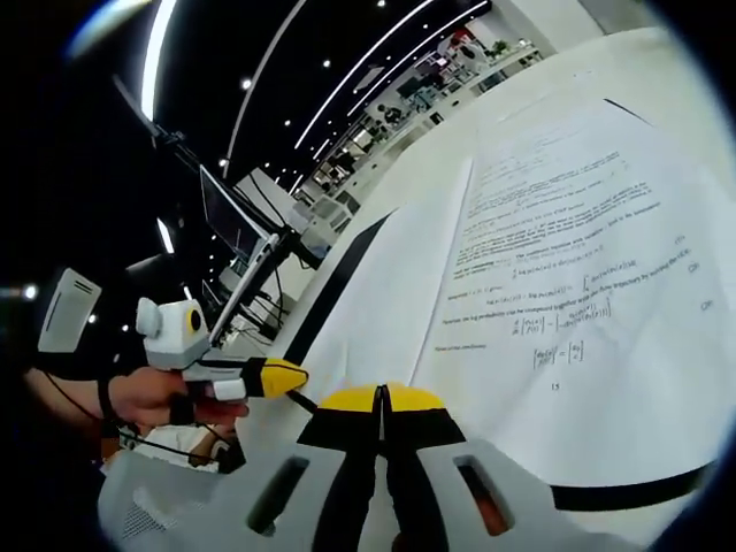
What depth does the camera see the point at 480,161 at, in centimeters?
23.6 centimeters
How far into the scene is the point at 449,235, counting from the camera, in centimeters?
19.0 centimeters
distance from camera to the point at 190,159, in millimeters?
483 millimeters
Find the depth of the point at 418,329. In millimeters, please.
145 millimeters
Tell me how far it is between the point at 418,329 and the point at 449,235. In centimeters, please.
8.7 centimeters
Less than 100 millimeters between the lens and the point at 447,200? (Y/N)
N
